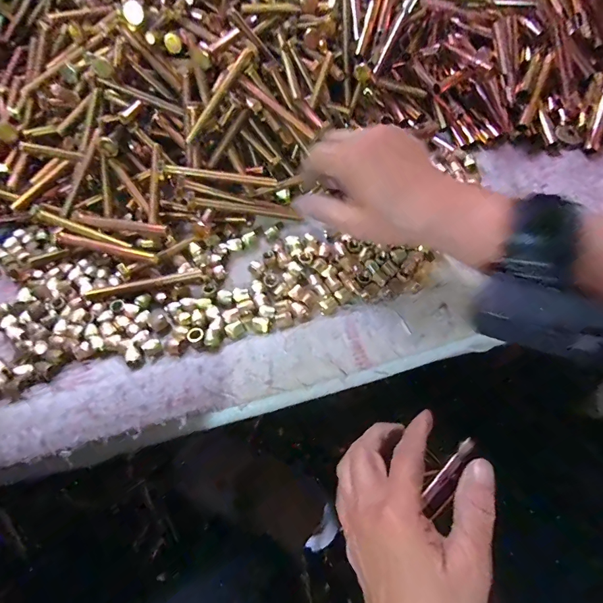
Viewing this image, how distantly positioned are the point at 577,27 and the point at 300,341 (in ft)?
1.37

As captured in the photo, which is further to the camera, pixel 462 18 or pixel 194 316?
pixel 462 18

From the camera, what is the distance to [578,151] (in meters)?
0.36

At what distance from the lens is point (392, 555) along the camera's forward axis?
8.20 inches

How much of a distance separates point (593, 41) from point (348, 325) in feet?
1.26

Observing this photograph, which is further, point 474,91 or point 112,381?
point 474,91

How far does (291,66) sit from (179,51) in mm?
114

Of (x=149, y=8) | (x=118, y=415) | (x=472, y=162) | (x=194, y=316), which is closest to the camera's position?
(x=118, y=415)

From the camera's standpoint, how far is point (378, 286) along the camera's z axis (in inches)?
12.23

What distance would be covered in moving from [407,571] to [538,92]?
0.42m

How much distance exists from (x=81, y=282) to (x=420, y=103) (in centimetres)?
38.4

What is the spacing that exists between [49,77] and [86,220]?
0.15 meters

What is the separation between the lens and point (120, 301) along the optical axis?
1.041 feet

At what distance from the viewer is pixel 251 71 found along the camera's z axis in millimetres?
352

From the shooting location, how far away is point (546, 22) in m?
0.36

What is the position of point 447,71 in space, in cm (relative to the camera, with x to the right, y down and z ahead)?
(15.1, -23.9, 39.1)

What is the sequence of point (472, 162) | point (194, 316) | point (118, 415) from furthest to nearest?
point (472, 162) → point (194, 316) → point (118, 415)

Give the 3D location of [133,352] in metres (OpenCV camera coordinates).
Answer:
(-0.130, 0.039, 0.290)

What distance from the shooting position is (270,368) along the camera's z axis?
28.4cm

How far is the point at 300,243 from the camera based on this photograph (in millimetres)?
340

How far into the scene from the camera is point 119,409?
10.76 inches

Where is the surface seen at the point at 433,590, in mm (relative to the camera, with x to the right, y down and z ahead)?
(67, 148, 192)

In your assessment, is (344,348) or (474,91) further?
(474,91)
